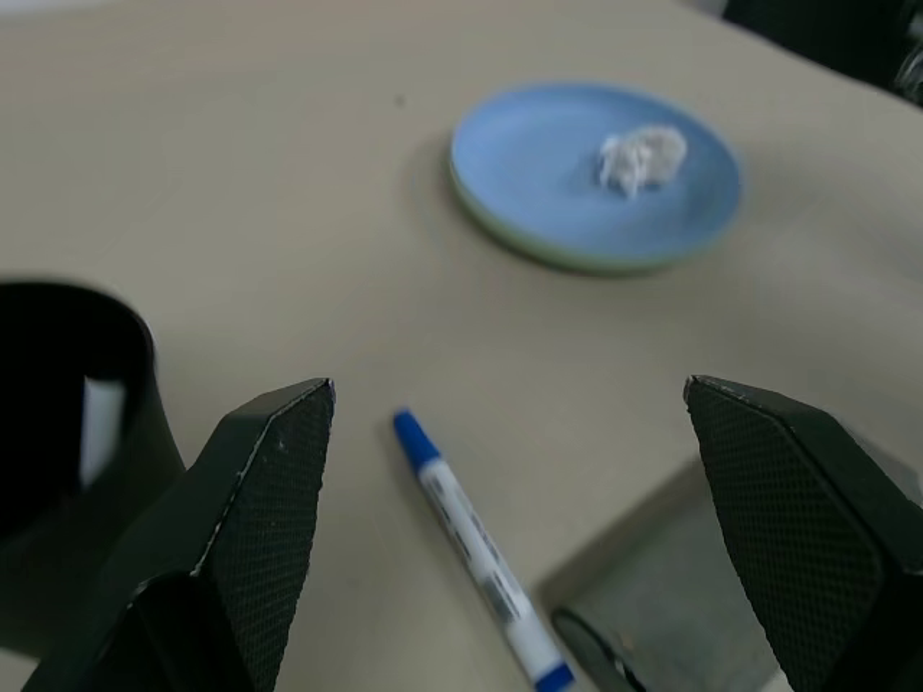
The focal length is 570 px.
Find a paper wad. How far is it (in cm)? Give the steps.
Pixel: (641, 157)
Opposite edges: (597, 174), (687, 146)
Size in pixels = √((687 − 597)² + (174 − 146)²) = 94 px
Physical size ≈ 6.5 cm
Distance from the camera = focal length × physical size / size in pixels = 570 × 6.5 / 94 = 39.4 cm
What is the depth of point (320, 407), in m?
0.098
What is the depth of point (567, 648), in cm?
19.6
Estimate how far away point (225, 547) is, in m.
0.060
